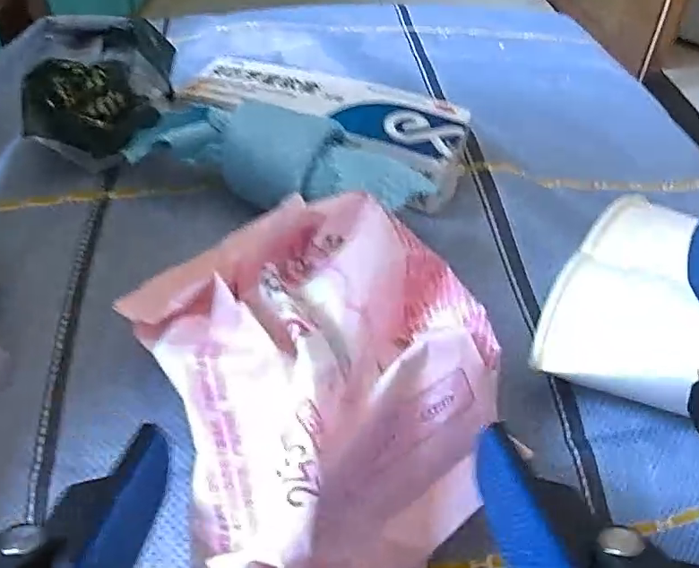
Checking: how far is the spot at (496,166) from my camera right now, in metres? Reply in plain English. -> I'd say 0.238 m.
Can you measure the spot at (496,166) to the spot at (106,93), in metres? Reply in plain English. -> ~0.172 m
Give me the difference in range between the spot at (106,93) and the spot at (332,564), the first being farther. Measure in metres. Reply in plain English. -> By about 0.109 m.
